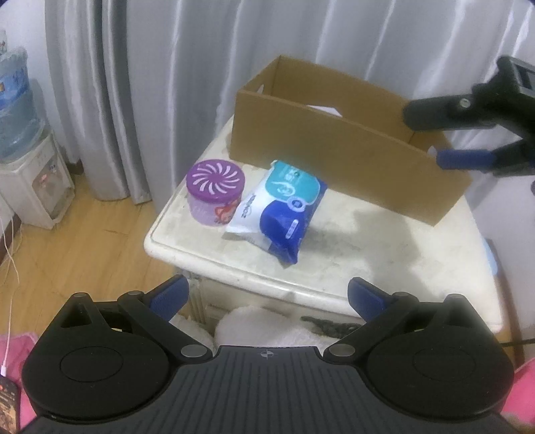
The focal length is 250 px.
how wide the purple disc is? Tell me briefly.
Best guess: 0.063 m.
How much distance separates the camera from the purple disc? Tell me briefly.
Looks like 0.258 m.
